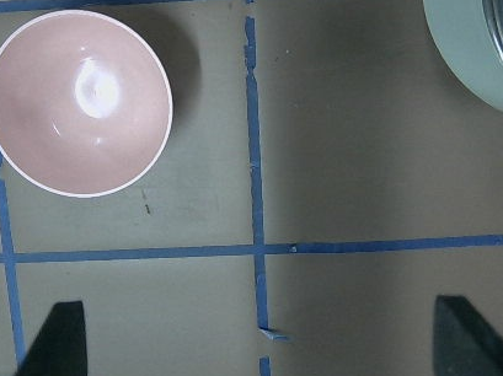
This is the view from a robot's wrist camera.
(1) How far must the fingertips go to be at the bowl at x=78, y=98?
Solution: 38.0 cm
